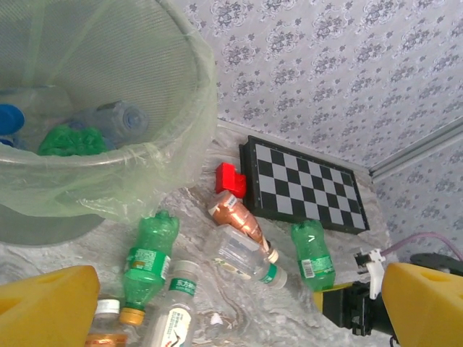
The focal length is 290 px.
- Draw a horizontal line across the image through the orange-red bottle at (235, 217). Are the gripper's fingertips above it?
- No
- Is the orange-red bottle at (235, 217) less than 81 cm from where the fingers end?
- Yes
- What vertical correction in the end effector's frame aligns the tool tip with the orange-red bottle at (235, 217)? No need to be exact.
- Down by 21 cm
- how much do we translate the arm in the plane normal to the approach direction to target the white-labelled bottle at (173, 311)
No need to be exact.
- Left by 9 cm, then down by 26 cm
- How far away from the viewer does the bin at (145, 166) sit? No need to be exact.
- Approximately 21 cm
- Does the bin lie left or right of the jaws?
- Left
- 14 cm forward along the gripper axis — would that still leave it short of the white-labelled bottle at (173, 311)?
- Yes
